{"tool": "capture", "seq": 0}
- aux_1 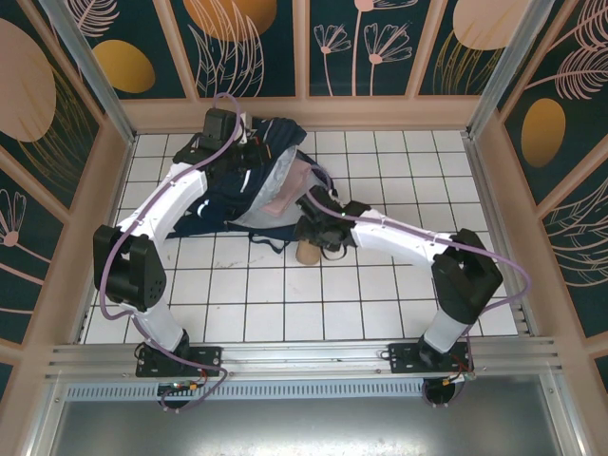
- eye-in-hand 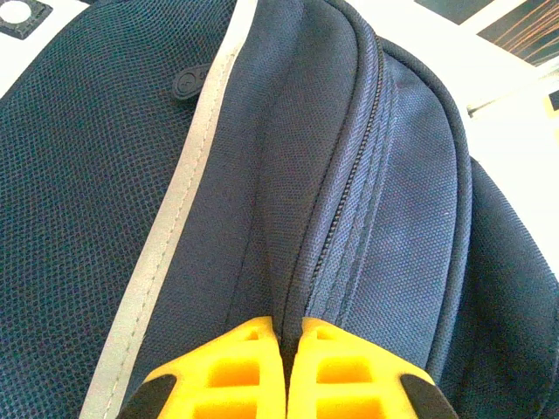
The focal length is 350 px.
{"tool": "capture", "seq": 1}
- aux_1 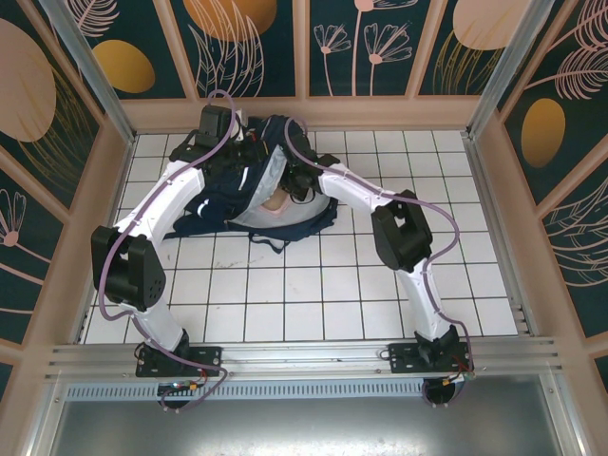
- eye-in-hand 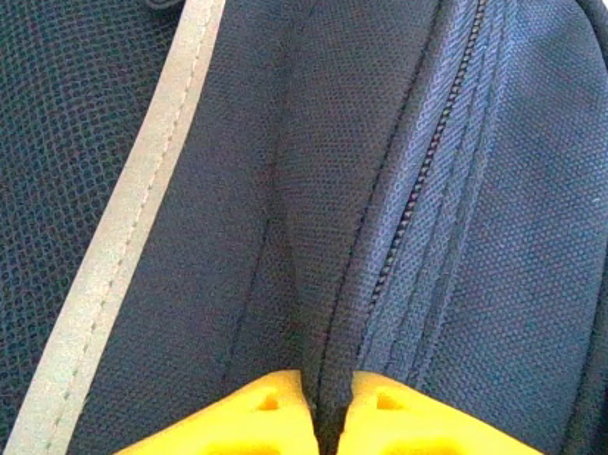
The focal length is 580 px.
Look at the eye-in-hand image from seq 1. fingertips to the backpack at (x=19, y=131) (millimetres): 88
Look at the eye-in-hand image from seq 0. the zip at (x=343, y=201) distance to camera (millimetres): 90
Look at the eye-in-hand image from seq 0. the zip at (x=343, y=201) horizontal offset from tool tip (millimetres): right by 16
